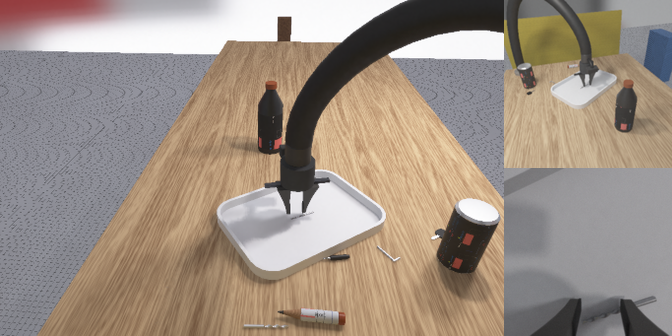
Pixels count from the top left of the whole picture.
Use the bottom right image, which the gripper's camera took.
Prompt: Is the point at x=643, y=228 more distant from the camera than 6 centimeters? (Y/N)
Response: Y

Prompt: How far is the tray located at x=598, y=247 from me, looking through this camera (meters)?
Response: about 0.111 meters

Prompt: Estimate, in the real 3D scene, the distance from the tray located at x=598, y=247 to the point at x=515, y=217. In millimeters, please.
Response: about 57 millimeters

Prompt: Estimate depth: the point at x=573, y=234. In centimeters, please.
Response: about 11.1 centimeters

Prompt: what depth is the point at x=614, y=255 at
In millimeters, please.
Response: about 112 millimeters

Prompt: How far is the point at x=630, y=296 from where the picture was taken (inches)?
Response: about 4.6 inches

